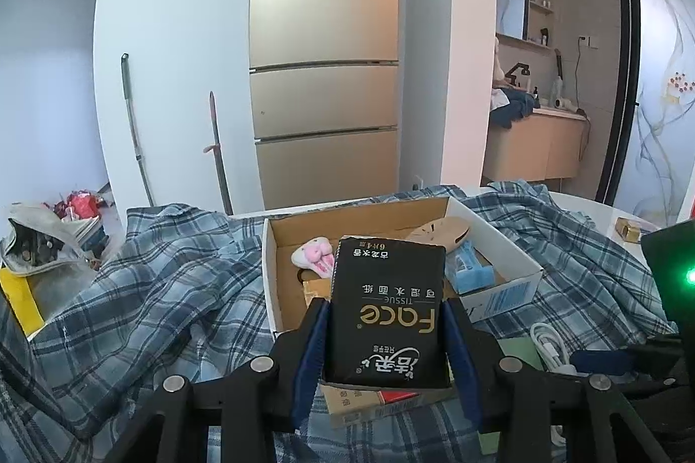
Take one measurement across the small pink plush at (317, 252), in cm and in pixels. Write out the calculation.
Physical size ≈ 3.6 cm
Opposite edges: (310, 269), (324, 237)
Size in the image = √((324 − 310)² + (269 − 237)²) = 35 px
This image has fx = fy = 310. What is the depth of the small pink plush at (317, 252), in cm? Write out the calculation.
Depth = focal length × physical size / size in the image = 310 × 3.6 / 35 = 31.9 cm
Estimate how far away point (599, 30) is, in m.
1.38
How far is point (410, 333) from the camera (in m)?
0.11
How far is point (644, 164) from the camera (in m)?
1.42
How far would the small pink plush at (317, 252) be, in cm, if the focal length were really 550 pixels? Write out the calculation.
Depth = focal length × physical size / size in the image = 550 × 3.6 / 35 = 56.6 cm
